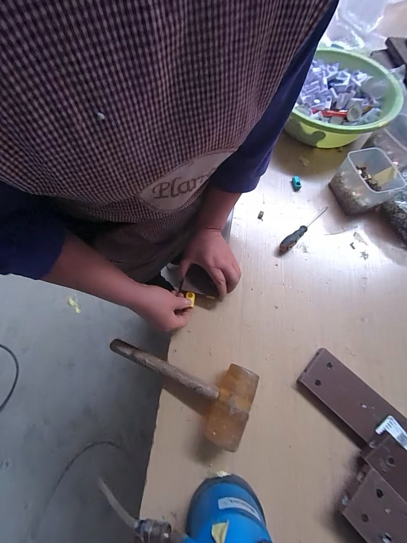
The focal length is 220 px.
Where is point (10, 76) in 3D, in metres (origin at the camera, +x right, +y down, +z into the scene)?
(-0.111, -0.111, 0.129)

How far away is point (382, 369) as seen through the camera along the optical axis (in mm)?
436

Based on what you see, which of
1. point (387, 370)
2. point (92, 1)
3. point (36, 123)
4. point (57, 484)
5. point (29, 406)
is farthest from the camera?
point (29, 406)

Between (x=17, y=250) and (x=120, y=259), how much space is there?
0.190m

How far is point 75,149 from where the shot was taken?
0.176 metres

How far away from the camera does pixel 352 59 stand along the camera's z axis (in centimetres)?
68.7

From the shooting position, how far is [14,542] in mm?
882

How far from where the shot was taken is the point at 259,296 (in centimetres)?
48.2

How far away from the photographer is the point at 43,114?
0.491 feet

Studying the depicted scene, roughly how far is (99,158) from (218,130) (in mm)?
113

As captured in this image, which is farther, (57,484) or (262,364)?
(57,484)

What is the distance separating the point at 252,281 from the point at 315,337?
166 mm

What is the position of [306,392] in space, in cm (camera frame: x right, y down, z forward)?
(18.8, 22.2, 41.3)

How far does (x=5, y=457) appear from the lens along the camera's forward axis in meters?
0.979

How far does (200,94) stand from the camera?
18.8cm

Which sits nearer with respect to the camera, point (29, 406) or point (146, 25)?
point (146, 25)

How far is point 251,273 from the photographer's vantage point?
50.4 centimetres

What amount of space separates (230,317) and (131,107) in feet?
1.257

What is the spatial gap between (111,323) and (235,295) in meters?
0.939

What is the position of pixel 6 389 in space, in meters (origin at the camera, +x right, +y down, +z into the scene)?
(-0.943, 0.563, 1.074)

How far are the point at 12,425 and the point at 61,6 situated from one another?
4.801 ft

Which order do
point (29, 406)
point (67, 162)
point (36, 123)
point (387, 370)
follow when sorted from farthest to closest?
point (29, 406) → point (387, 370) → point (67, 162) → point (36, 123)

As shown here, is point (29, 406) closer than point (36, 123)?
No
